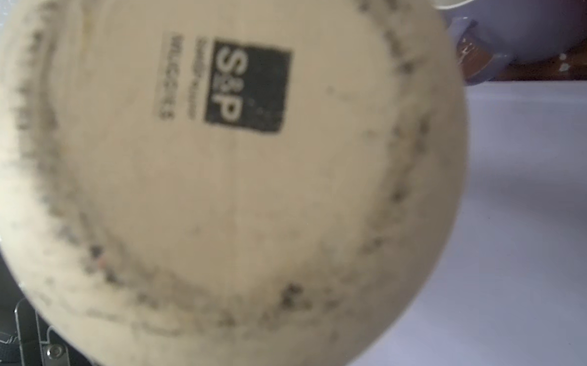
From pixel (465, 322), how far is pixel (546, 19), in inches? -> 7.8 in
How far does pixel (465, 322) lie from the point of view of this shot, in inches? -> 10.4 in
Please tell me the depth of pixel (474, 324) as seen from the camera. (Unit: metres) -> 0.260 m
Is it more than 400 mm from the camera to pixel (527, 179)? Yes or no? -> No
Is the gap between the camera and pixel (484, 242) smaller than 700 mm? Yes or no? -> Yes
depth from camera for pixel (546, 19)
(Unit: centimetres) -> 26.8 cm
